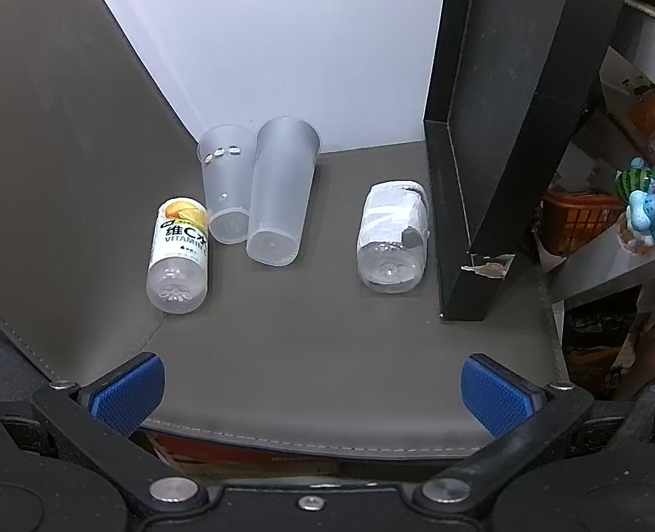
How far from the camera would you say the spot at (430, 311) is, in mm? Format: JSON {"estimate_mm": 398}
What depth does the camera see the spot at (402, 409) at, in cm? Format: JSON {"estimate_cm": 32.9}
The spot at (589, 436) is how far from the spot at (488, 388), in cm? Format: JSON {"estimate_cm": 3.6}
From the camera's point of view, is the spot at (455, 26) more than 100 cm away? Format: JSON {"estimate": false}
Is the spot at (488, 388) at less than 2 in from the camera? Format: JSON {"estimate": false}
